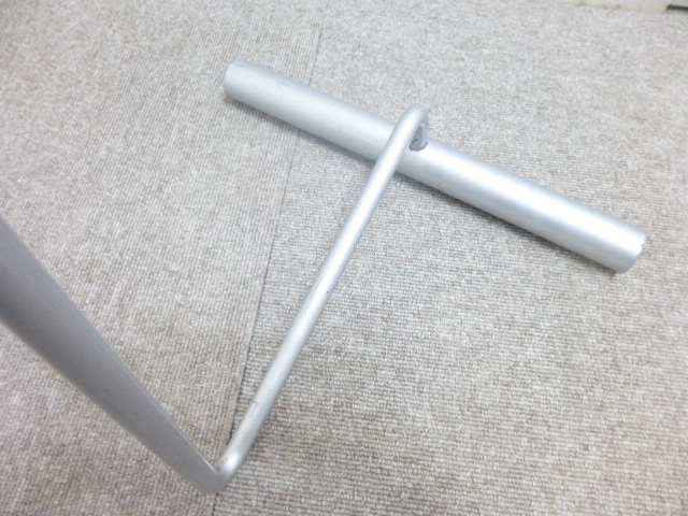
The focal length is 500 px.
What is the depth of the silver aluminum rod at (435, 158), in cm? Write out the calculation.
Opposite edges: (227, 69), (638, 256)
Actual span ≈ 32.9 cm
Span in pixels = sqrt((638 - 227)^2 + (256 - 69)^2) = 452 px
Distance = focal length * actual span / span in pixels = 500 * 32.9 / 452 = 36.4 cm
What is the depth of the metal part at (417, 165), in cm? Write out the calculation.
Opposite edges: (225, 72), (638, 256)
Actual span ≈ 32.9 cm
Span in pixels = sqrt((638 - 225)^2 + (256 - 72)^2) = 452 px
Distance = focal length * actual span / span in pixels = 500 * 32.9 / 452 = 36.4 cm
